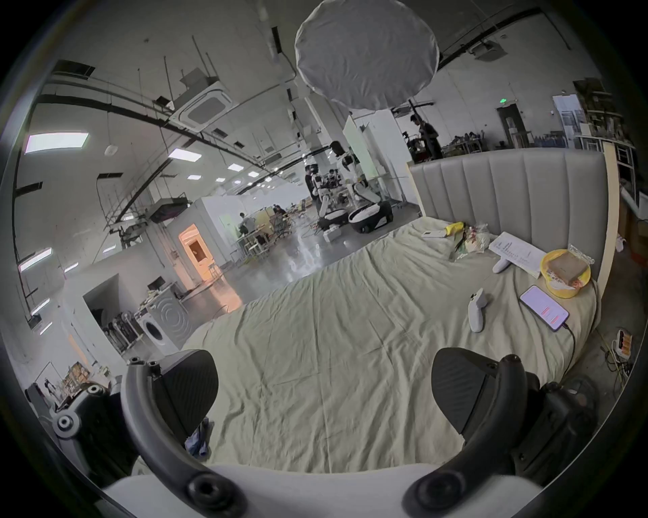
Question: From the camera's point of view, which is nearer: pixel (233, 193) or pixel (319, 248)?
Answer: pixel (319, 248)

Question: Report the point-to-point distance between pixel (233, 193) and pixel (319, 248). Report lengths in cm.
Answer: about 559 cm

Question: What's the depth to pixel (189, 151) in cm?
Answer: about 340 cm

